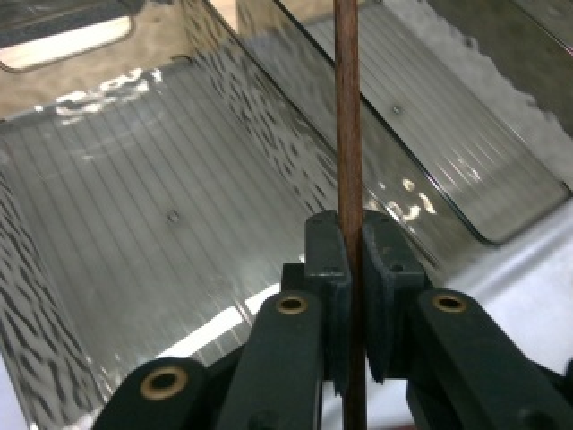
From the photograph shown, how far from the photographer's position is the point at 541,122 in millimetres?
270

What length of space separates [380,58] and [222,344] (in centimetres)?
26.1

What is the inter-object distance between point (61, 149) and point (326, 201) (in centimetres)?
18.1

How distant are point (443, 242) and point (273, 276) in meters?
0.10

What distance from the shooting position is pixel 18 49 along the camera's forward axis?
249 mm

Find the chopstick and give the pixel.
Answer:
(348, 117)

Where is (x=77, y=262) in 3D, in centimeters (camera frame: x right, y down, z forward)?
(-11.9, 2.7, 23.0)

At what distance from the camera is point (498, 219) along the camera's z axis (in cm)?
26.0

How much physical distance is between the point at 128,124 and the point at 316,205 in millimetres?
147

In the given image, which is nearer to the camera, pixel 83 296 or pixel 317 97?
pixel 83 296

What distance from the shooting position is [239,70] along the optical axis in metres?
0.24

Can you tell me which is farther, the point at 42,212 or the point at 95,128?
the point at 95,128

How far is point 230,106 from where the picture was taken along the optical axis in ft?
0.93

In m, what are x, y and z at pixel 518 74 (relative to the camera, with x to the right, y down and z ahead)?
(0.170, -0.103, 0.271)

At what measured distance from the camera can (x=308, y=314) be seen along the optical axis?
6.8cm

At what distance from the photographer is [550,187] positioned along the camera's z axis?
0.901 ft

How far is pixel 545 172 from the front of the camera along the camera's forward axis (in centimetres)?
28.0
